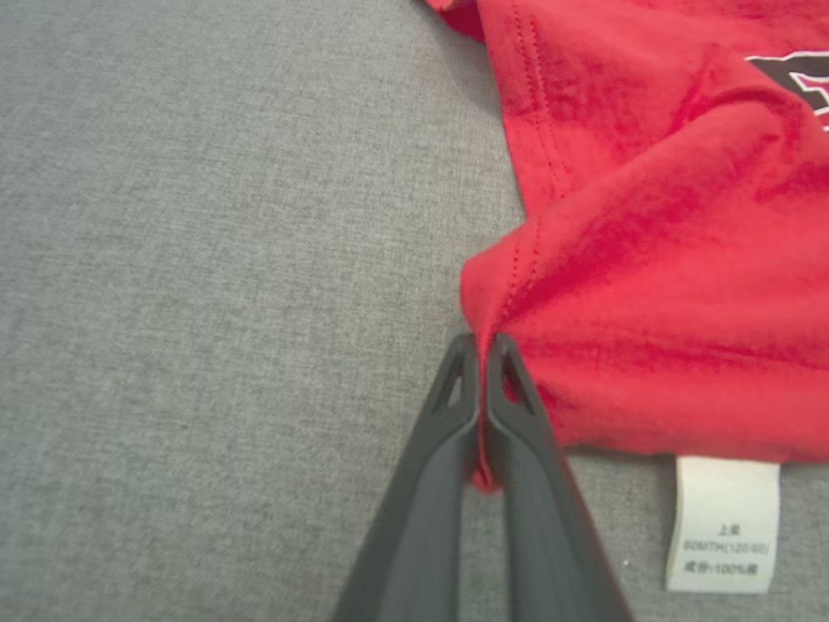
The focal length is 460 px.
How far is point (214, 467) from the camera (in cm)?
10.1
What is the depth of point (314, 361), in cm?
11.4
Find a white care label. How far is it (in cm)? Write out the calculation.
Position in the image: (722, 524)
Endpoints: (718, 593), (729, 460)
Apparent span = √((729 - 718)² + (593 - 460)²) = 133 px
Physical span ≈ 3.2 cm
Depth = focal length · physical span / apparent span = 460 · 3.2 / 133 = 11.1 cm
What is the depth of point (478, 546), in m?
0.100
